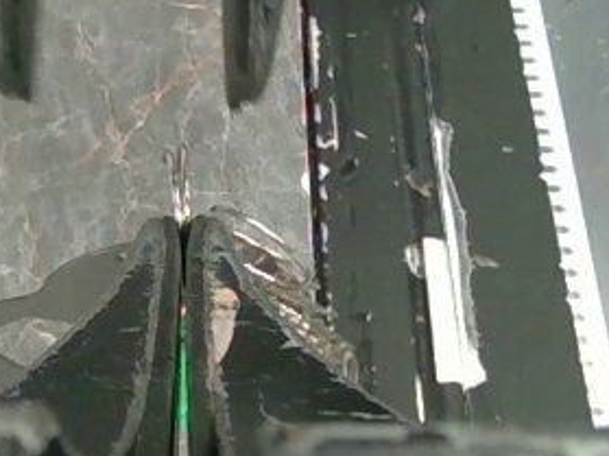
Relative to the camera, is the point at <542, 81> farther off than the point at <404, 400>? Answer: Yep
From the camera's point of view, is the point at <468, 249> more than 22 centimetres away? Answer: Yep
Can you tell how far the point at <241, 44> is from the camera? (in centimeters) Answer: About 12.2 centimetres
